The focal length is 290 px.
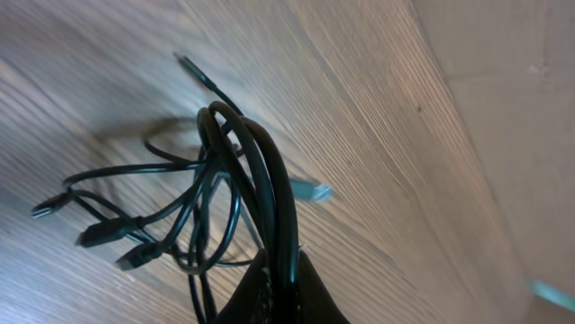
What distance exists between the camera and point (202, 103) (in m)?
0.272

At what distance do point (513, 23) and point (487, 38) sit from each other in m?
0.032

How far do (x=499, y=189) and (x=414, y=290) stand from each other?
27.0cm

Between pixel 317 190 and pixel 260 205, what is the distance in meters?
0.273

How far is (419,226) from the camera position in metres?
0.476

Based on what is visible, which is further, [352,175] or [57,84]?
[352,175]

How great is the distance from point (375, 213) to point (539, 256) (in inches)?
20.84

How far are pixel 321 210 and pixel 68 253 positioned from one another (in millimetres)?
256

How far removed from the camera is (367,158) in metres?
0.392

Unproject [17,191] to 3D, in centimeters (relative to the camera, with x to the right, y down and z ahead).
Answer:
(-20.1, 2.1, 21.4)

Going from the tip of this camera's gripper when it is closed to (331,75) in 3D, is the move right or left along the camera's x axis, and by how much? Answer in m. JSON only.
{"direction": "right", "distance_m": 0.050}

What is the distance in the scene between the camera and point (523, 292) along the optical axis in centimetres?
75.8

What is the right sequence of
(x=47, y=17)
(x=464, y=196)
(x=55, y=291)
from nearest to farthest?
(x=47, y=17) → (x=55, y=291) → (x=464, y=196)

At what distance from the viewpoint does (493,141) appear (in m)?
0.487

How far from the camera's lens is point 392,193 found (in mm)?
430

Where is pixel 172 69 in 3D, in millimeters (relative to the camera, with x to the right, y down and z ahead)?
(-102, -81, 254)

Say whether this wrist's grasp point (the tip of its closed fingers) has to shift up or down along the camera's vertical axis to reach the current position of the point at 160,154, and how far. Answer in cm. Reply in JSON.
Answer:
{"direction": "up", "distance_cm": 4.1}

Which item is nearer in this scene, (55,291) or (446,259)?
(55,291)

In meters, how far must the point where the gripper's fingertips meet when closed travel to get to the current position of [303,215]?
0.259

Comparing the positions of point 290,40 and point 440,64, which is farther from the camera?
point 440,64

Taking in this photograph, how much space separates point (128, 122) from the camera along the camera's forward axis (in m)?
0.244

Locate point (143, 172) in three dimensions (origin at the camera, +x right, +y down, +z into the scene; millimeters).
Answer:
(-127, 9, 255)

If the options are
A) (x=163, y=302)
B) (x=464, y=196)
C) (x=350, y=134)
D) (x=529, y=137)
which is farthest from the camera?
(x=464, y=196)

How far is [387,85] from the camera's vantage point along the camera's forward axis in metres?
0.391

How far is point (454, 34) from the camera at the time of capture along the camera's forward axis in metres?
0.389

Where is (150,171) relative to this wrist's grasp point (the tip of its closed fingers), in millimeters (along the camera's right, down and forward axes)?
(-121, -26, 162)

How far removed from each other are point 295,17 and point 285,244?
285mm
